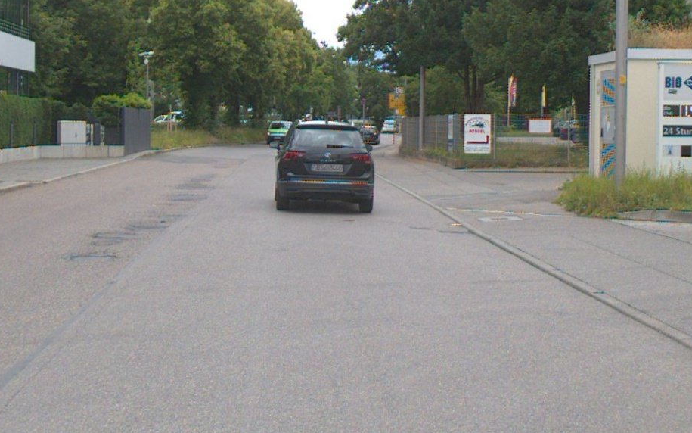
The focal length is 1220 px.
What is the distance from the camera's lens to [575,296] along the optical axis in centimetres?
1210

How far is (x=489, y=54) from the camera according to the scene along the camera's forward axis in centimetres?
4251

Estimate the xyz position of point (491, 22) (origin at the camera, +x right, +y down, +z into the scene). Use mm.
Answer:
(5140, -6563, 43100)

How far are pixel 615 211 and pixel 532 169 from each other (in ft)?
61.1

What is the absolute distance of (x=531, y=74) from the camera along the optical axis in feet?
136

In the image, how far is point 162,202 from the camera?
23.8m

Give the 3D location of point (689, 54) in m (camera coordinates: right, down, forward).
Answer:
(6.82, -3.06, 24.27)

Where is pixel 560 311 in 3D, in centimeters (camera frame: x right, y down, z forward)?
(188, 79, 1084)

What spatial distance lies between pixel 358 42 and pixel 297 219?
144 ft

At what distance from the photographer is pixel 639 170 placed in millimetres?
24186

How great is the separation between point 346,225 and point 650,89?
803 cm

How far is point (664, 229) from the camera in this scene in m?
17.8

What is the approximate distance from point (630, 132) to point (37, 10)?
4934cm

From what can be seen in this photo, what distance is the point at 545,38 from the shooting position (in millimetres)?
42003

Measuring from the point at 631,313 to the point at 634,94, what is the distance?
14.2 meters

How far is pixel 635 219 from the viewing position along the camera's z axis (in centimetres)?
1942

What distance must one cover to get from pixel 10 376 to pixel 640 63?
18.9 metres

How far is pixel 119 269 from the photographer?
12929 mm
